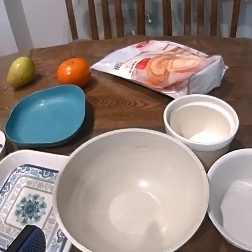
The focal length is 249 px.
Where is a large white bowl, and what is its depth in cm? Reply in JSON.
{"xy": [132, 195], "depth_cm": 26.8}
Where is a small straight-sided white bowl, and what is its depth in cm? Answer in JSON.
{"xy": [201, 124], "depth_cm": 30.0}
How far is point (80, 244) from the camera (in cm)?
18.5
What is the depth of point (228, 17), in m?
1.144
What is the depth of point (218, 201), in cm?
25.5
